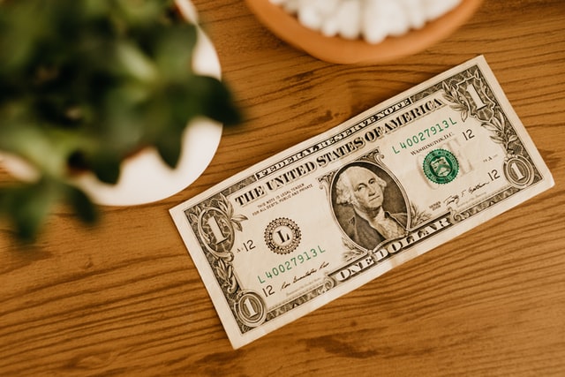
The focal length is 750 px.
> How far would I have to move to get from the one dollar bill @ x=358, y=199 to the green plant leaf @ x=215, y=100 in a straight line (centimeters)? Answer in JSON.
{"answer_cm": 13.8}
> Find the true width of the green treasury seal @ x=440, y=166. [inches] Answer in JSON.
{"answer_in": 0.6}
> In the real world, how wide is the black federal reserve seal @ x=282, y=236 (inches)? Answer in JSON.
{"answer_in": 0.6}
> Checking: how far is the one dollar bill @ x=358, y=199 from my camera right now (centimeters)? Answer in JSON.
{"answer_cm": 34.2}
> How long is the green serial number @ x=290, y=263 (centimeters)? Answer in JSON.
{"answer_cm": 3.2}
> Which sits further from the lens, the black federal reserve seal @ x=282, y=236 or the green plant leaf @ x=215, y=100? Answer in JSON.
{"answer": "black federal reserve seal"}
